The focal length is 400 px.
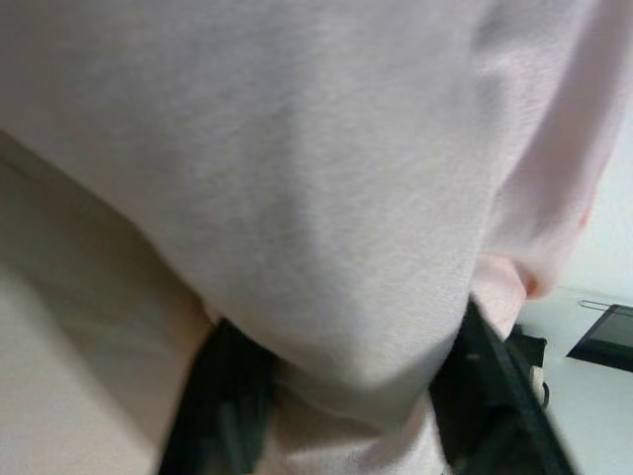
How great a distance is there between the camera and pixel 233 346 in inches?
2.77

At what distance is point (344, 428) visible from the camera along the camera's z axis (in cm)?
7.7

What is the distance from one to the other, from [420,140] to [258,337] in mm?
39

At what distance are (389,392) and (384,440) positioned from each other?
2.0 centimetres

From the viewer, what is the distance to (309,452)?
0.080 metres

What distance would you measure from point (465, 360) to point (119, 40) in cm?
7.1

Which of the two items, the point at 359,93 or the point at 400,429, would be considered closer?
the point at 359,93

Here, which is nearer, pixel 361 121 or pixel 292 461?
pixel 361 121

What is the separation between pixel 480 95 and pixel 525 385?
48 mm

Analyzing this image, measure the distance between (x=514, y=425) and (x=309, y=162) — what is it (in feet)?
0.174

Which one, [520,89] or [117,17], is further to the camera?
[520,89]

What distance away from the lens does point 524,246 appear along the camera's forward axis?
113 mm

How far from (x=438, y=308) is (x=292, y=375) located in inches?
1.12

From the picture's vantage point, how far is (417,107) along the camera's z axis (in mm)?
54

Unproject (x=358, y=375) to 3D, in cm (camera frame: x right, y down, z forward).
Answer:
(0.6, 2.2, 6.4)

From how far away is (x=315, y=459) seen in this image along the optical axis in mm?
81

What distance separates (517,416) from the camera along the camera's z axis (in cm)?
6.4

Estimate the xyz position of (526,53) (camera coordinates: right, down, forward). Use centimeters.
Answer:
(3.6, -3.2, 6.9)

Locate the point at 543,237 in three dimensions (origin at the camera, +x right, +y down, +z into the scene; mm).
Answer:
(62, 0, 111)

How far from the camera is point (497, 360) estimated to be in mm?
68

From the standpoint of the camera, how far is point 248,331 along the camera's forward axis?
0.212 ft
